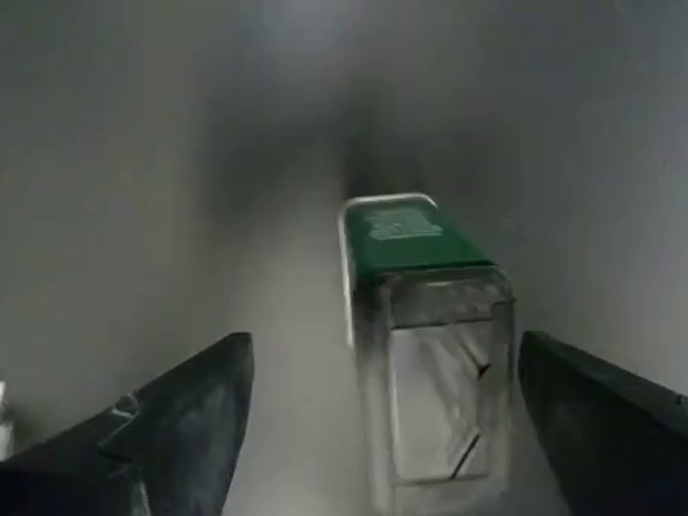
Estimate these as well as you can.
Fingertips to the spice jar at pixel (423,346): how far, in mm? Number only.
7
